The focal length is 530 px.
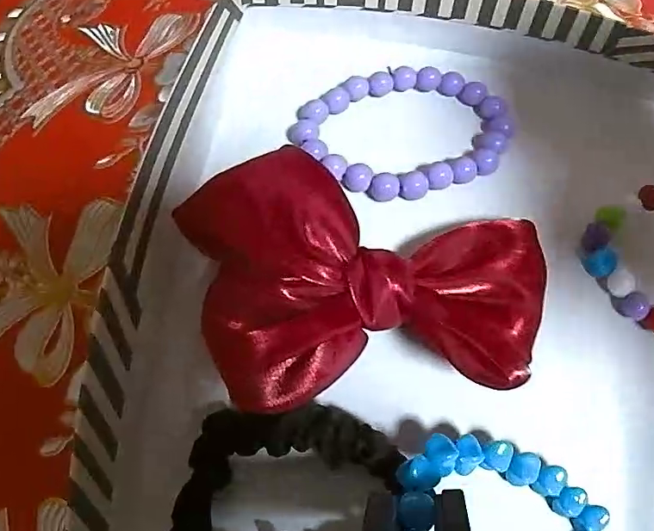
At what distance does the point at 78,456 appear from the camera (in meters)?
0.111

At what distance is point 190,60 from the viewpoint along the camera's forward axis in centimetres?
16.1

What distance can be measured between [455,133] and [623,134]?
0.236 ft

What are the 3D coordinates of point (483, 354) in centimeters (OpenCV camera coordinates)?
(4.2, 2.3, 13.6)

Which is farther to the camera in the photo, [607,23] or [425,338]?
[607,23]

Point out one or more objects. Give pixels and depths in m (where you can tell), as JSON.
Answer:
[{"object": "blue bead bracelet", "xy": [509, 516]}, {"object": "black scrunchie", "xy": [246, 508], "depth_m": 0.136}, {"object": "red satin bow", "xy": [367, 284], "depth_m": 0.141}]

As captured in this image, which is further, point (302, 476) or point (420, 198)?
point (420, 198)

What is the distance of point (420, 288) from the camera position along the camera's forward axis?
142mm

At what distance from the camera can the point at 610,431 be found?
0.140m

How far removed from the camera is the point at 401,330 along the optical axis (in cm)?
15.6

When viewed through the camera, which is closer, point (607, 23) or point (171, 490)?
point (171, 490)

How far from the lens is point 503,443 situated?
0.133 meters

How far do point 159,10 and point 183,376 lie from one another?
0.179 m

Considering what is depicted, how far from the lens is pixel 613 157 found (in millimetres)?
182

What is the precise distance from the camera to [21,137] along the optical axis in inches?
7.90

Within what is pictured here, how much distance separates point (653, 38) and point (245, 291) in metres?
0.180

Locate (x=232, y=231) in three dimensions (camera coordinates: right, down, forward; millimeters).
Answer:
(-27, -10, 149)

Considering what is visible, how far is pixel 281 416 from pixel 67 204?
0.388 ft
